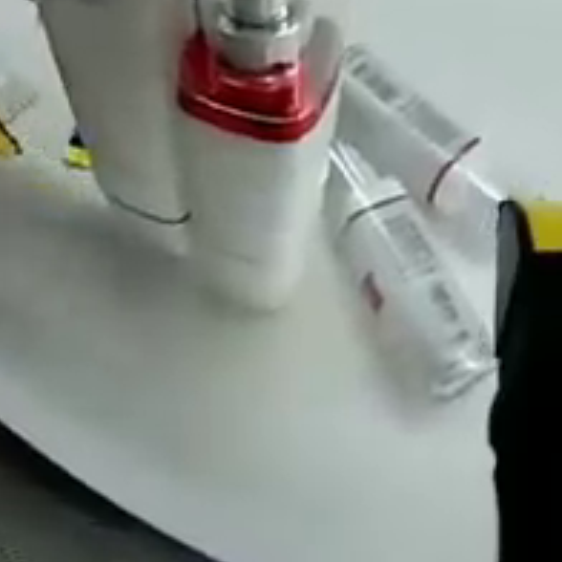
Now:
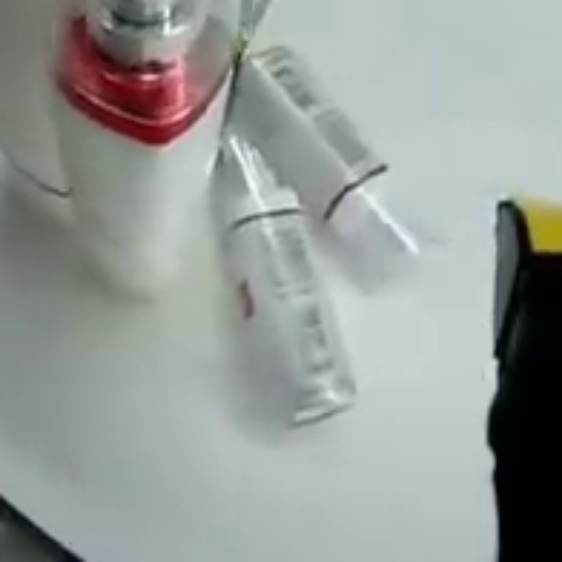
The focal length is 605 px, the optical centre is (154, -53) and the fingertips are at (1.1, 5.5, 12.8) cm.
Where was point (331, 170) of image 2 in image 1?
[425, 154]
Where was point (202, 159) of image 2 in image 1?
[321, 154]
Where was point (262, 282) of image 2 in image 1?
[386, 270]
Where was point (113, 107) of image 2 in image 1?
[242, 112]
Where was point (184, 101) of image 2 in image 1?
[307, 98]
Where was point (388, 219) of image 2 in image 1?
[489, 190]
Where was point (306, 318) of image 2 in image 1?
[434, 297]
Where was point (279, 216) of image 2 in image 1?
[385, 206]
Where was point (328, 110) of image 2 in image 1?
[410, 99]
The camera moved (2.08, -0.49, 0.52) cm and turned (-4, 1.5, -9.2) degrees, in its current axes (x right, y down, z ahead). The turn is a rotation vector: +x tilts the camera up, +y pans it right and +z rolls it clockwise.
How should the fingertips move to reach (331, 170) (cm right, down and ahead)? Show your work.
In image 1: (425, 154)
Lens distortion: too large to triangulate
Estimated depth ≈ 22.7 cm
Right of the camera ≈ 7.2 cm
Down from the camera ≈ 9.1 cm
From the fingertips = (right, down, depth) - fingertips = (7.2, 9.1, 22.7) - (1.1, 5.5, 12.8) = (6.1, 3.6, 9.9) cm
Between the fingers? no
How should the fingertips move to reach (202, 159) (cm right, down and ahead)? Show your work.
In image 1: (321, 154)
Lens distortion: too large to triangulate
Estimated depth ≈ 16.0 cm
Right of the camera ≈ 1.3 cm
Down from the camera ≈ 5.9 cm
From the fingertips = (right, down, depth) - fingertips = (1.3, 5.9, 16.0) - (1.1, 5.5, 12.8) = (0.2, 0.4, 3.2) cm
Between the fingers? no
